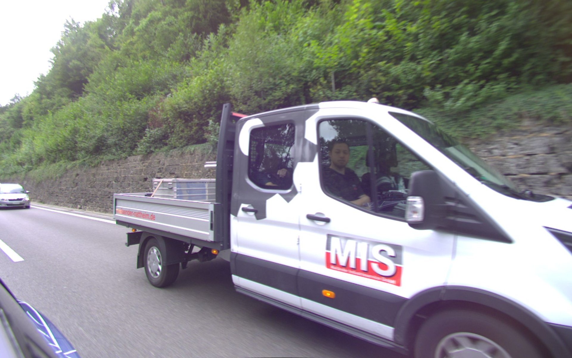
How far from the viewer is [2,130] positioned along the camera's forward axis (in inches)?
2637

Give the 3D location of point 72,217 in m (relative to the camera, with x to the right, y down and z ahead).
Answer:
(-9.67, 1.80, 13.72)

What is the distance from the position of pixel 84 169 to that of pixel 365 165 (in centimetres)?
2042

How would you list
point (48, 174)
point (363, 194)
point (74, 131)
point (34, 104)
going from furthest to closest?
1. point (34, 104)
2. point (48, 174)
3. point (74, 131)
4. point (363, 194)

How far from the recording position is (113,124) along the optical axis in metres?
16.4

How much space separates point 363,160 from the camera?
13.4ft

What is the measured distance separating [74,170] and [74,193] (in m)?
2.29

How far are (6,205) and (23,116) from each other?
5557 centimetres

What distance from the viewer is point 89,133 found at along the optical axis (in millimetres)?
19199

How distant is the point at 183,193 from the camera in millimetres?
3759

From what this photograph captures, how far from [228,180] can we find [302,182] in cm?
116

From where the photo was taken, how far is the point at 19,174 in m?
33.0

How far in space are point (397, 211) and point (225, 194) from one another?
172 cm

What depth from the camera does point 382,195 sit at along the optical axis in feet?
8.80

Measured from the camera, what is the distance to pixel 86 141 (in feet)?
60.8

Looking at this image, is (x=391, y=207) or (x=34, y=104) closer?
(x=391, y=207)

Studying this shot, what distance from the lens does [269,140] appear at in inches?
116

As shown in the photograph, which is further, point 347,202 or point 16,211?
point 16,211

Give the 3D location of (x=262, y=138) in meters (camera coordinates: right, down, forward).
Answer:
(-0.19, -0.39, 3.01)

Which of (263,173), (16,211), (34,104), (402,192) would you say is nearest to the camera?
(263,173)

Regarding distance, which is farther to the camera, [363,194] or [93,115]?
[93,115]

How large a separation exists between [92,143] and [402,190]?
19273 mm

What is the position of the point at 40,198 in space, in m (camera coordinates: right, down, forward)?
(-19.97, 1.62, 24.61)
